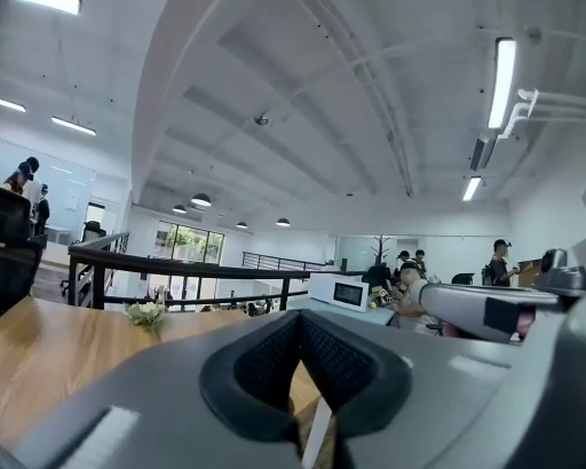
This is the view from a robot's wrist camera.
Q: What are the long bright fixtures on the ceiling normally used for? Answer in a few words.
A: Lighting the room
Q: If I drew a straight line from the microwave at pixel [335, 293] to point [177, 167], how long would it be (centimeters)? Spell it out.
A: five hundred eighty-three centimetres
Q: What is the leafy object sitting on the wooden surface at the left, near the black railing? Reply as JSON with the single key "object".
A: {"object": "plant"}
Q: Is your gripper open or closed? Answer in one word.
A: Open
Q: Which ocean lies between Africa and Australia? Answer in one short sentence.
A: The Indian Ocean lies between Africa and Australia.
